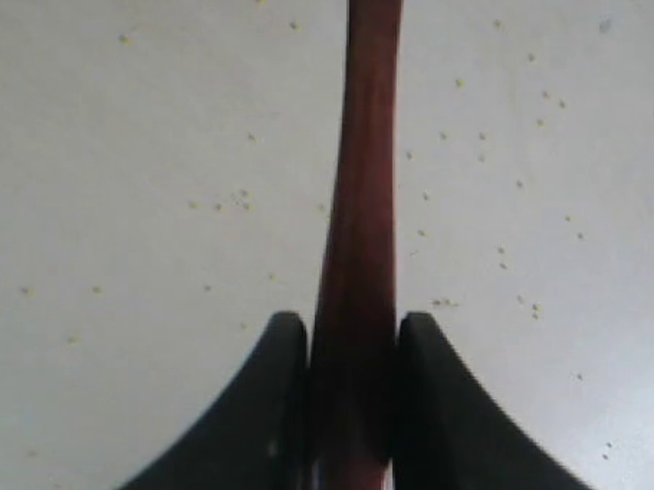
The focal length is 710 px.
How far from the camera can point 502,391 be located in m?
0.284

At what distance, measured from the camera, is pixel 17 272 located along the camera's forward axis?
209 millimetres

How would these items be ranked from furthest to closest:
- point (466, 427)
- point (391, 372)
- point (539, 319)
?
point (539, 319)
point (391, 372)
point (466, 427)

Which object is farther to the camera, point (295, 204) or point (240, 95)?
point (295, 204)

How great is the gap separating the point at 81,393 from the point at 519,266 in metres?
0.153

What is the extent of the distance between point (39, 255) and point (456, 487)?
0.547 feet

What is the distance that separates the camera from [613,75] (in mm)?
222

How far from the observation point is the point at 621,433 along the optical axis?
12.43 inches

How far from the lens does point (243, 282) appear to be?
22.9 centimetres

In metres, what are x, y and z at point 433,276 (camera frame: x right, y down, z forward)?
(0.037, 0.011, 0.247)

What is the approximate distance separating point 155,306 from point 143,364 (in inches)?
0.87

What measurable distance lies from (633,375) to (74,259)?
22.4cm

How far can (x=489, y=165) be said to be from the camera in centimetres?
22.8

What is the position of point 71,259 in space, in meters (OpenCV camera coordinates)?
(-0.074, 0.004, 0.211)

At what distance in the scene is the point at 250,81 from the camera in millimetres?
195

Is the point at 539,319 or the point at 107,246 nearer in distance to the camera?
the point at 107,246

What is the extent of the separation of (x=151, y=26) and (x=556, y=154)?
0.135 metres

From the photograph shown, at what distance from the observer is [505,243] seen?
0.809ft

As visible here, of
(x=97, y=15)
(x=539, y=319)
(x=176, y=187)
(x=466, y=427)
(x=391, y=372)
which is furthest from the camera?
(x=539, y=319)

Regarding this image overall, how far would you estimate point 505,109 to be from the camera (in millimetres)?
219

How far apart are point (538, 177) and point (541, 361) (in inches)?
3.25

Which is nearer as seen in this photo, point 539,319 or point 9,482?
point 9,482

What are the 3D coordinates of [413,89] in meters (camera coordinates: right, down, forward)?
(0.026, -0.046, 0.208)
